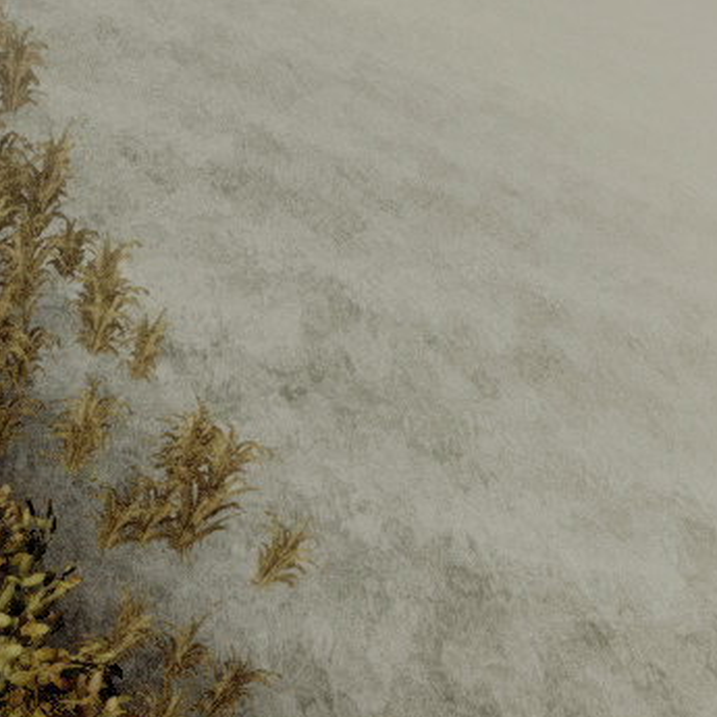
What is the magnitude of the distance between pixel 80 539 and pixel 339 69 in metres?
15.6

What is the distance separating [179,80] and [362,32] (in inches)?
362

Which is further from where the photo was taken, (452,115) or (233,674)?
(452,115)

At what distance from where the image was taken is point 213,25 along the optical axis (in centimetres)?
1753

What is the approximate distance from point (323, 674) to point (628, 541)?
5.84 metres

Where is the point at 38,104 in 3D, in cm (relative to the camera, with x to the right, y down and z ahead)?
(-654, -516, 1240)

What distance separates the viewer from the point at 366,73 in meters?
19.4

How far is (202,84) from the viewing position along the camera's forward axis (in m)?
15.3

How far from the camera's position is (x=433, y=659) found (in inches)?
357

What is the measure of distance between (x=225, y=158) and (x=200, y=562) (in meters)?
8.65

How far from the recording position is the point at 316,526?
9453 mm

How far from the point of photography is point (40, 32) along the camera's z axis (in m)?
14.0

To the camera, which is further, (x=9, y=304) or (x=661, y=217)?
(x=661, y=217)

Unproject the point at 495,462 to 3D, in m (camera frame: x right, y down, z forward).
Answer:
(2.19, 1.59, 11.58)

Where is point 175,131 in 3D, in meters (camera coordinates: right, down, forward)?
(-4.01, -4.96, 13.66)

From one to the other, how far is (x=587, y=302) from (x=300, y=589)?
1013 centimetres

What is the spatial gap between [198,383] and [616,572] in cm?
698

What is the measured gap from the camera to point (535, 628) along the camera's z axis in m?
9.98

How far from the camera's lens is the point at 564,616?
10.3 m

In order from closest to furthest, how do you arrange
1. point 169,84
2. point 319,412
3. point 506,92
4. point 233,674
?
1. point 233,674
2. point 319,412
3. point 169,84
4. point 506,92

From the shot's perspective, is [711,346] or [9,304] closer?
[9,304]

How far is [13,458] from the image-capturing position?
8091 mm

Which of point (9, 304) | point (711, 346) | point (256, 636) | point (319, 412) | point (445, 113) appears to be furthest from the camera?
point (445, 113)
